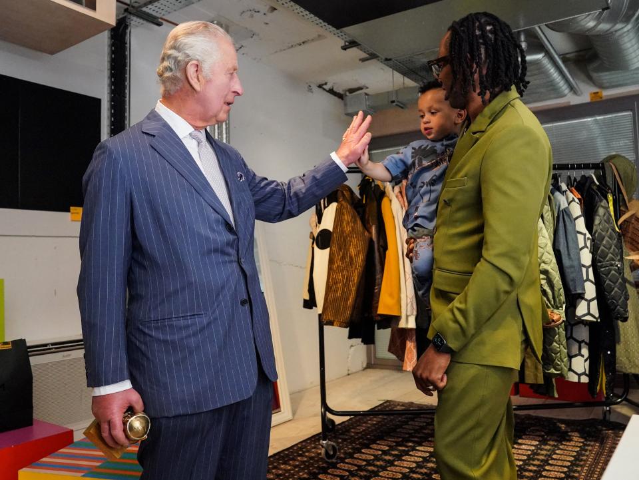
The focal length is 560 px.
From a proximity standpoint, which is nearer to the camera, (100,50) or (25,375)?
(25,375)

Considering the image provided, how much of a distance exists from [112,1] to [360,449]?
261 centimetres

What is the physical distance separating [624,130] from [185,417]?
4374 millimetres

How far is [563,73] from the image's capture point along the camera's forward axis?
4.18m

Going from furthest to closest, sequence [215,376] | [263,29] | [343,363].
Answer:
[343,363], [263,29], [215,376]

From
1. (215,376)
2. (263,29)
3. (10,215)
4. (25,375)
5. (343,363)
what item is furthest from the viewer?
(343,363)

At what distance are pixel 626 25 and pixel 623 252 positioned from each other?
1356 mm

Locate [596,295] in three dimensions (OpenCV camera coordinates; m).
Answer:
(1.46, 0.29, 2.95)

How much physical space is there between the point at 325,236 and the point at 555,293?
1157 mm

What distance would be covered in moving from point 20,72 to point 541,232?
9.02ft

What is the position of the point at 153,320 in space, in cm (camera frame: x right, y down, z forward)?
(-38, 18, 128)

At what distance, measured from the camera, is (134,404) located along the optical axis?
125cm

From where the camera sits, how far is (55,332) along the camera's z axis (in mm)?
2961

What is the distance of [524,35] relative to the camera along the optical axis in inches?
142

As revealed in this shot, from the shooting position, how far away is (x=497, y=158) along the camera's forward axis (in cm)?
125

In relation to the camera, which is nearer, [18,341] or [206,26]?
[206,26]

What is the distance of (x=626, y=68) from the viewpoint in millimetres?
3945

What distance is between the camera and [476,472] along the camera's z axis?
4.16 ft

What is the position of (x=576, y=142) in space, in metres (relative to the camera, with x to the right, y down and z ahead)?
(2.13, -0.81, 4.62)

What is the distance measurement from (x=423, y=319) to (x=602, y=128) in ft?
9.49

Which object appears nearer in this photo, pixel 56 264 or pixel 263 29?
pixel 56 264

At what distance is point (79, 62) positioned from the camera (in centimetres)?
314

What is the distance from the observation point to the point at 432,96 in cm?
210
